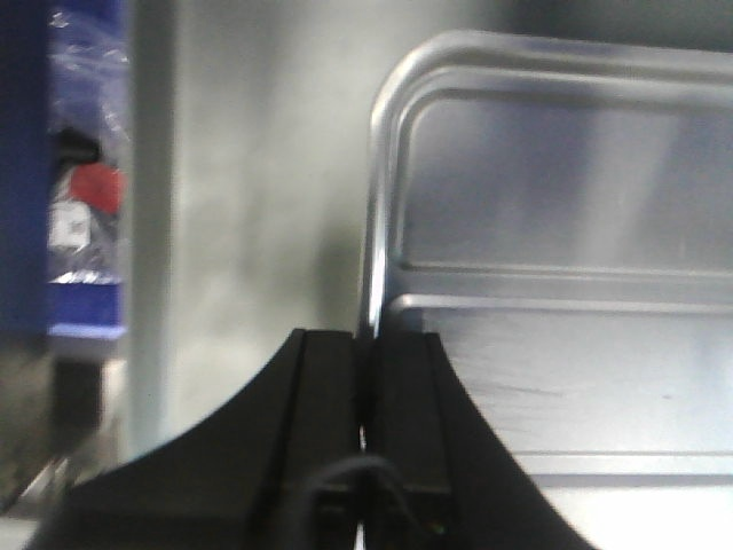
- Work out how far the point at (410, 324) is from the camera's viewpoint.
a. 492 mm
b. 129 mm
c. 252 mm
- b.
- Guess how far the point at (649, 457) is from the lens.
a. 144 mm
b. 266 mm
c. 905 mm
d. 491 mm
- a.
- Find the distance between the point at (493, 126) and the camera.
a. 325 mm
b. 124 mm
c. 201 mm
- b.
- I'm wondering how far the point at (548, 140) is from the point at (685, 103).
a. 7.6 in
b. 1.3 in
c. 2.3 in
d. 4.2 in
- b.
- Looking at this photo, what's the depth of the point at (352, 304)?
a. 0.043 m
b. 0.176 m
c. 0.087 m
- b.
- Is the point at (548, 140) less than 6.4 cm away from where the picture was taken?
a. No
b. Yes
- a.
